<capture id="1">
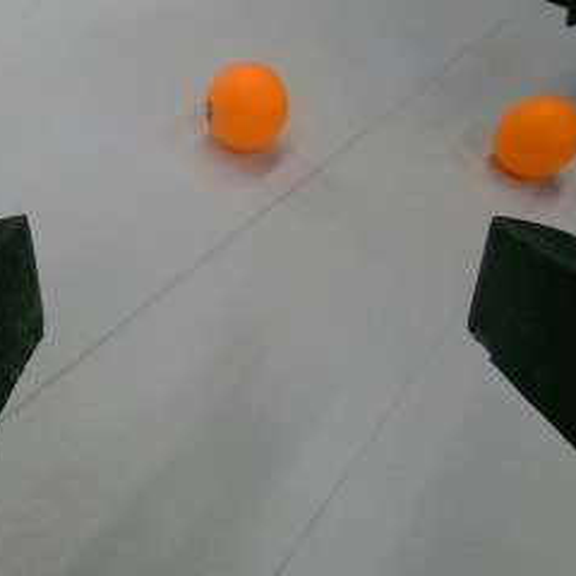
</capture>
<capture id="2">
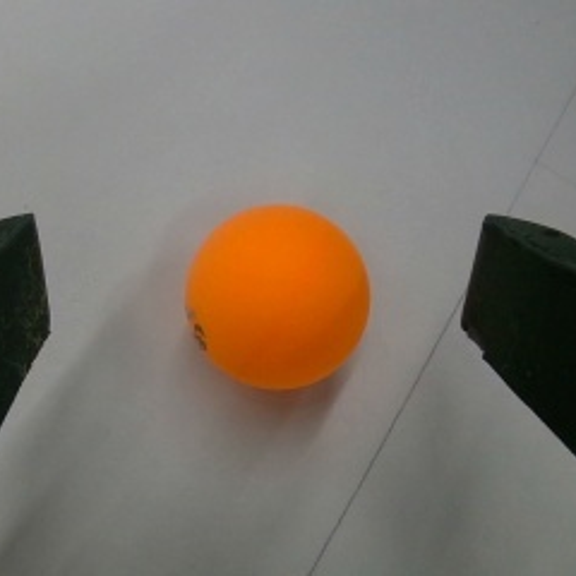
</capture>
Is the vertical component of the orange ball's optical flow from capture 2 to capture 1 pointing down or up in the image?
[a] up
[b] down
a
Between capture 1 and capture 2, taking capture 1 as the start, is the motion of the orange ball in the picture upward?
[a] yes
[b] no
b
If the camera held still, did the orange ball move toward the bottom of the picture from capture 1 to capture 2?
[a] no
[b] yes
b
